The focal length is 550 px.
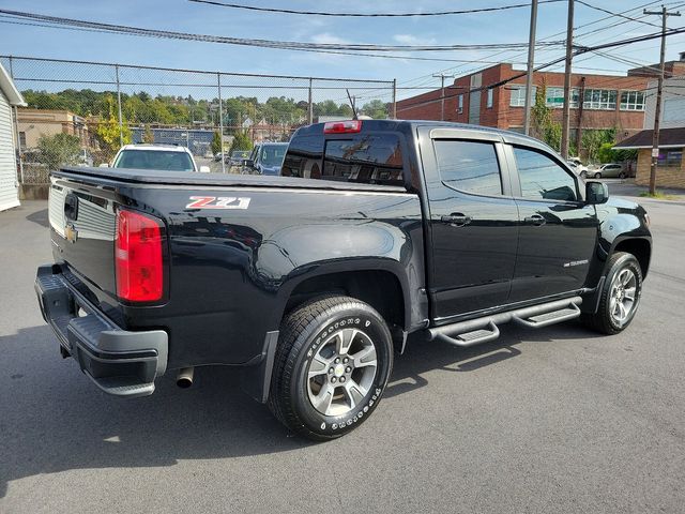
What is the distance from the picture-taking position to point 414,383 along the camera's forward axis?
421 cm

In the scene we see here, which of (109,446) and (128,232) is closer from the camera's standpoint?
(128,232)

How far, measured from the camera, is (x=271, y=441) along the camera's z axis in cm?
333

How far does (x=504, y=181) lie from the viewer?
4309 mm

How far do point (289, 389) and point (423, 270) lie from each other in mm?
1241

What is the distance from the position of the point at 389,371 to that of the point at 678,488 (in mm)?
1686

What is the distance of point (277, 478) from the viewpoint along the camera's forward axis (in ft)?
9.69

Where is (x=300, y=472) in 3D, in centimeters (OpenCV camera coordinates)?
(-23, 119, 301)

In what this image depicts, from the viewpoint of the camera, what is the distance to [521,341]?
5227 mm

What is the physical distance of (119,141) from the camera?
19.2 m

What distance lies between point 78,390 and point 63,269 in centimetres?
88

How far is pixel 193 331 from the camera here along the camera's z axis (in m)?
2.83

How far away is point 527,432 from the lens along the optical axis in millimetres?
3463

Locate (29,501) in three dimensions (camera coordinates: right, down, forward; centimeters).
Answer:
(-155, 121, 270)

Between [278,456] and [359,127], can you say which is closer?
[278,456]

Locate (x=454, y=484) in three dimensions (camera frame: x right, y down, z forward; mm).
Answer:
(596, 1211, 2908)

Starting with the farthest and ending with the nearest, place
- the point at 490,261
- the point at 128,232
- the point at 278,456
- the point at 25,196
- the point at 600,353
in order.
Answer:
the point at 25,196 > the point at 600,353 > the point at 490,261 > the point at 278,456 > the point at 128,232

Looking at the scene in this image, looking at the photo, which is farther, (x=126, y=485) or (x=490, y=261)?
(x=490, y=261)

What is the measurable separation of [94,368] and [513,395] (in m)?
2.83

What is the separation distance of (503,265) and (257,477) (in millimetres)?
2394

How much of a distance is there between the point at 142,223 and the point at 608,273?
4.36 m

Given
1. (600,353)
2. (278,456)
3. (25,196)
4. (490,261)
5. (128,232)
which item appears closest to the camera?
(128,232)

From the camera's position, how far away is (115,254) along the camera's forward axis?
276 cm
